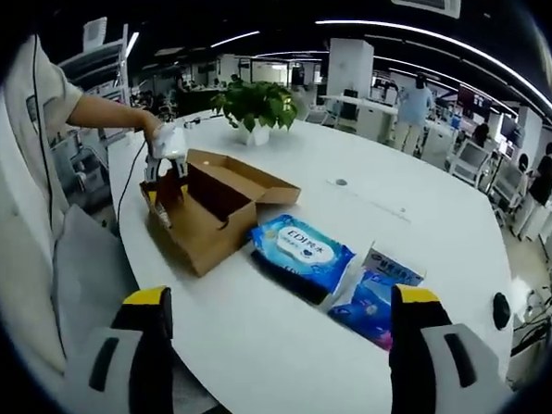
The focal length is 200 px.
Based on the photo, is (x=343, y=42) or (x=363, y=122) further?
(x=343, y=42)

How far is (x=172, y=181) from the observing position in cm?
49.3

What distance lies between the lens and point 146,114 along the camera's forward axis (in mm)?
345

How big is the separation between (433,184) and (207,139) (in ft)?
3.57

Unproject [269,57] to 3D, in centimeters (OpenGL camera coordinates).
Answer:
(-25.2, 470.9, -486.2)

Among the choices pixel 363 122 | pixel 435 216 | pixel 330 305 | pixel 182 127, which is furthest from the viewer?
pixel 363 122

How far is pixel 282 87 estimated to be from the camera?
70.5cm

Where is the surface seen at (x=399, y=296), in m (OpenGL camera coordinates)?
(0.062, -0.046, -0.077)

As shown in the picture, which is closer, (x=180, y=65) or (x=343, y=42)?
(x=343, y=42)

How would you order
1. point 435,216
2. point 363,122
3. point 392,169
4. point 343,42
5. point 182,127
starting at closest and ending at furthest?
point 435,216 < point 392,169 < point 182,127 < point 363,122 < point 343,42

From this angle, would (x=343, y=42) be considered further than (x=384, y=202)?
Yes

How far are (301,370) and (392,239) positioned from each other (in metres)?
0.34

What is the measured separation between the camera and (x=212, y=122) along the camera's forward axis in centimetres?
122.9

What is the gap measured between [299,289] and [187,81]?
22.208 ft

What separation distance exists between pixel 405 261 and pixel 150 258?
1.618 feet

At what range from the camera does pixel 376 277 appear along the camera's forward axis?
0.26 m

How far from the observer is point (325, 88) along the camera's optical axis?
487.1 cm

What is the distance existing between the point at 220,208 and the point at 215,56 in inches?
265.56

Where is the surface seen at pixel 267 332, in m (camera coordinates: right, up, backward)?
(-0.014, -0.189, -0.249)

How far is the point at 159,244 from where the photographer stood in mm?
377

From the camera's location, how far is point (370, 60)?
3960 millimetres

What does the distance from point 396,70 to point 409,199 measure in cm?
661.0

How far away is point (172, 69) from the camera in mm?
4420
